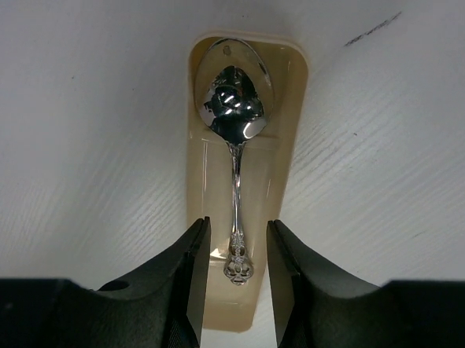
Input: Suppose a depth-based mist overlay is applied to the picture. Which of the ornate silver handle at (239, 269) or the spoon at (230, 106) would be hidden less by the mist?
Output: The spoon
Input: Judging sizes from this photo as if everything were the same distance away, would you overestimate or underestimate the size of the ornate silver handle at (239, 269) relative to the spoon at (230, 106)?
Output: Underestimate
